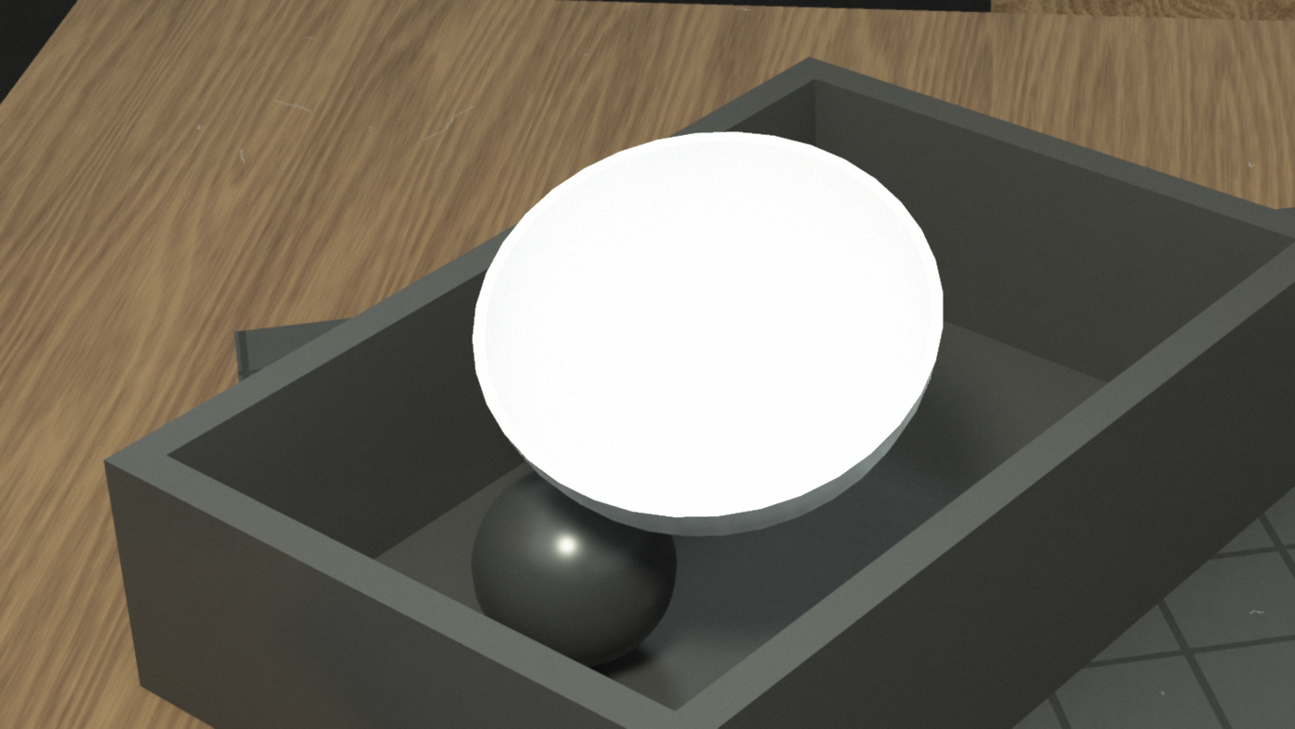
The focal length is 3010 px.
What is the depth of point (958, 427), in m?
0.92
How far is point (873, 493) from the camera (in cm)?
89.3
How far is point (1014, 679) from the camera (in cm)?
79.3
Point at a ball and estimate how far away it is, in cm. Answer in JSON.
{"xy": [570, 573], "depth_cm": 79.2}
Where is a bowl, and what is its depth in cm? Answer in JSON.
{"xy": [709, 332], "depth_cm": 83.6}
